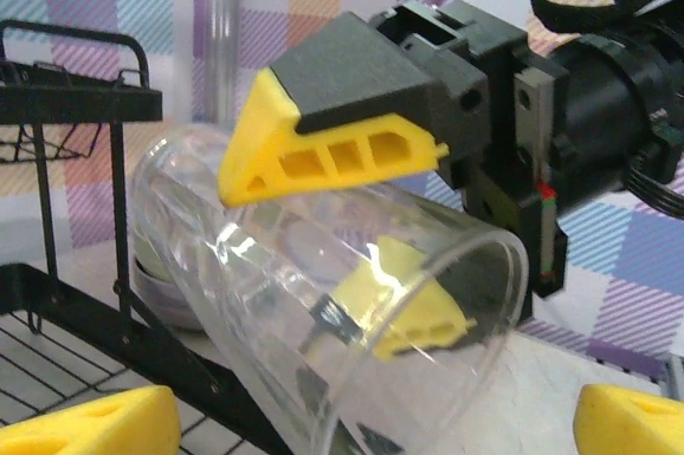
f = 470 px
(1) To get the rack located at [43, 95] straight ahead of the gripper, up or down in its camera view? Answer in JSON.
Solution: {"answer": "up"}
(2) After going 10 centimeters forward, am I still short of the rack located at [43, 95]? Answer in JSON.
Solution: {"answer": true}
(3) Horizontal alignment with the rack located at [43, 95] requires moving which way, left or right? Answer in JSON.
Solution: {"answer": "left"}
